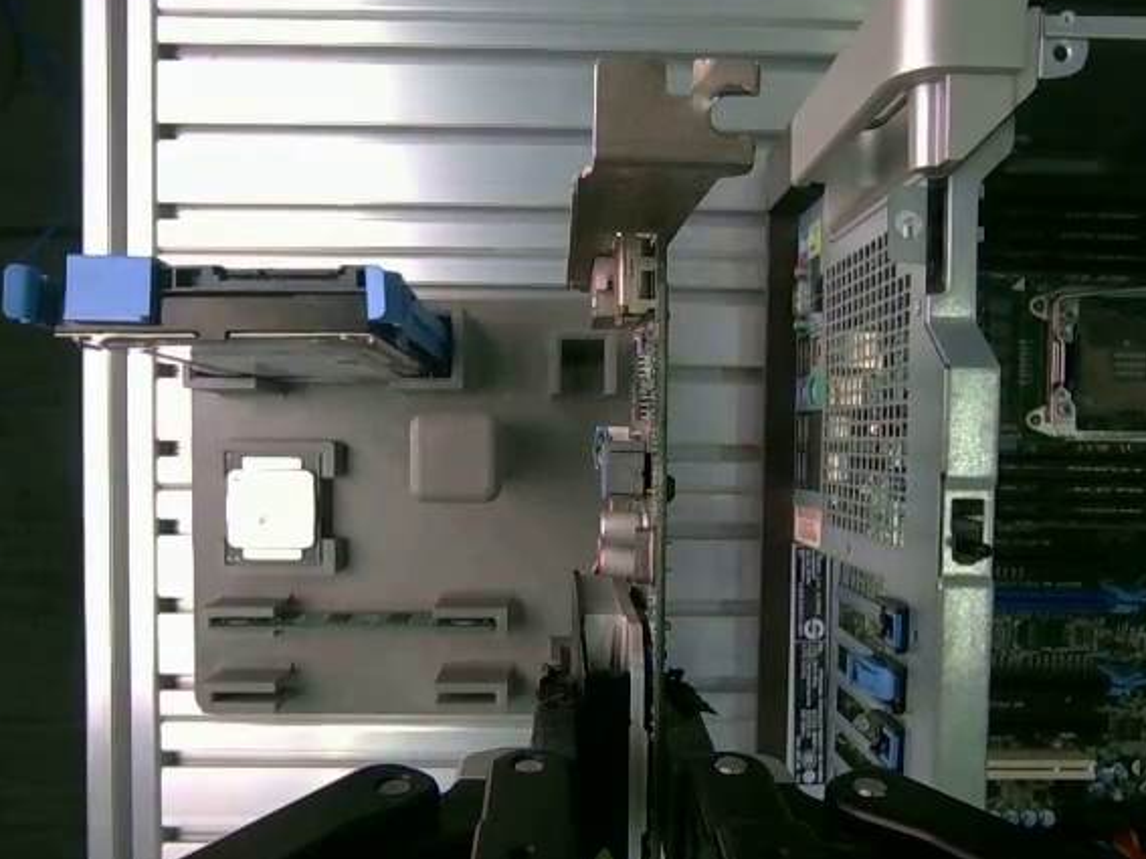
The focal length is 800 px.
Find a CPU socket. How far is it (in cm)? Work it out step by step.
Pixel: (1130, 350)
Edge pixels: (1126, 288), (1126, 441)
Size in pixels = 441 - 288 = 153 px
True size: about 7.6 cm
Depth = focal length * true size / size in pixels = 800 * 7.6 / 153 = 39.7 cm
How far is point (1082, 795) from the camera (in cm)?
39.1
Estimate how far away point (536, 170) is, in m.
0.401
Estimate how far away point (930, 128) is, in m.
0.245
